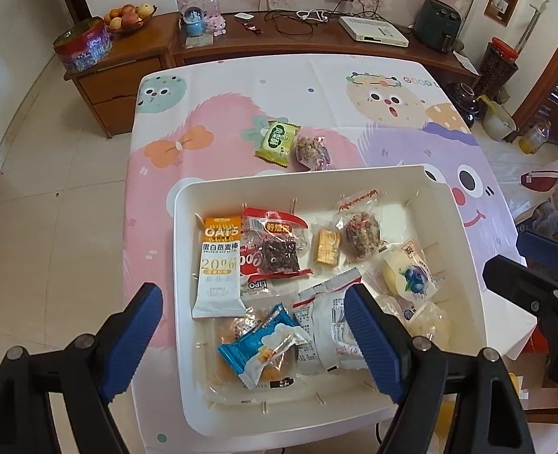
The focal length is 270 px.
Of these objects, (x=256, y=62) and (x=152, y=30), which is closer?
(x=256, y=62)

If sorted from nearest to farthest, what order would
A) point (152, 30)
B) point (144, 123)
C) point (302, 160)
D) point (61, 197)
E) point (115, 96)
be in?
point (302, 160) → point (144, 123) → point (152, 30) → point (115, 96) → point (61, 197)

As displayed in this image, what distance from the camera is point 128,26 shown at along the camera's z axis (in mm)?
775

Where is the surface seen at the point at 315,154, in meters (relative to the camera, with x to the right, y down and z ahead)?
(0.051, -0.098, 0.357)

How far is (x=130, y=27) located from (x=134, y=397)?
1278mm

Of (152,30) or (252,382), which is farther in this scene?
(152,30)

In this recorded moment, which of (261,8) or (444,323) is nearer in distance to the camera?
(444,323)

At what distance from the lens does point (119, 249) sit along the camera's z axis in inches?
37.70

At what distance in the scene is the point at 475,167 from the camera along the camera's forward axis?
406mm

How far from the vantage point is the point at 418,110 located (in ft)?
1.464

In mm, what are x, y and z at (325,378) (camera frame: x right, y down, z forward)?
(57, 171, 269)

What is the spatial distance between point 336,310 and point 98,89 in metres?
1.240

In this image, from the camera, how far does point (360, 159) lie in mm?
388

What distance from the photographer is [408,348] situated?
2.96 inches

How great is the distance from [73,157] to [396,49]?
181.1cm

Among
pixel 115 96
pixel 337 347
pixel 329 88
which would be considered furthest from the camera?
pixel 115 96

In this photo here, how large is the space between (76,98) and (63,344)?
1.561m

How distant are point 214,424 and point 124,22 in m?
1.319

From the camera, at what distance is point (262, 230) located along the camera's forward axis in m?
0.307

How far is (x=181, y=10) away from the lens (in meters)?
1.010

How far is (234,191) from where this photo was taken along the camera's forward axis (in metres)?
0.279

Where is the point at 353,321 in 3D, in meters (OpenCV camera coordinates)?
(0.032, 0.040, 0.107)

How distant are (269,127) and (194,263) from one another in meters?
0.224
